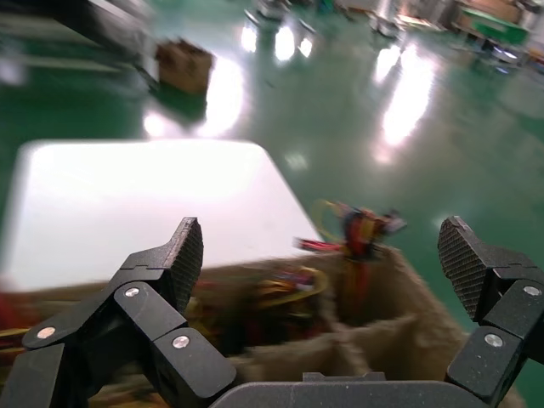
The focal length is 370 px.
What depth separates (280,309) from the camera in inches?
14.47

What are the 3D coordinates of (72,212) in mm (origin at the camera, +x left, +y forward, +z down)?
(384, 737, 18)

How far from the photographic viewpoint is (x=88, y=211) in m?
0.748

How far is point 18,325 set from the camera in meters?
0.277

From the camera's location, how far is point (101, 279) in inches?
24.90

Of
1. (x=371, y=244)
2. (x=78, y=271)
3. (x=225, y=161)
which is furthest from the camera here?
(x=225, y=161)

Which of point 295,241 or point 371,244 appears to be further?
point 295,241

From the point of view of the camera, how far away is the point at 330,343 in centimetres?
31.6

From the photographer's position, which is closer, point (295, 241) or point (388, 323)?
point (388, 323)

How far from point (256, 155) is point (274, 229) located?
29.1cm

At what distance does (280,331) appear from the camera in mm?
374

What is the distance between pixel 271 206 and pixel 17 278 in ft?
1.623

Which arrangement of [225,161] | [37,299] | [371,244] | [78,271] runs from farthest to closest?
[225,161] > [78,271] > [371,244] > [37,299]

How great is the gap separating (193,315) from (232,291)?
4.1 centimetres

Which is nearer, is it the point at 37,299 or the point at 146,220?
the point at 37,299

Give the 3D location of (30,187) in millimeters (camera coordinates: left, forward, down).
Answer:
(482, 766, -33)

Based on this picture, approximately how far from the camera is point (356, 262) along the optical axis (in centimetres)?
40.1

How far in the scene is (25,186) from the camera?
767 mm

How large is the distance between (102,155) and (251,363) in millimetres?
753

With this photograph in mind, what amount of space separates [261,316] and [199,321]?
6.1cm

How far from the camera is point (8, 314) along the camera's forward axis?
27.2cm

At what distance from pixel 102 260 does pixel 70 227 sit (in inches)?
4.22

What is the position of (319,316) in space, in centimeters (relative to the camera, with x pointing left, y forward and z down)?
(-4.7, 36.0, 11.1)
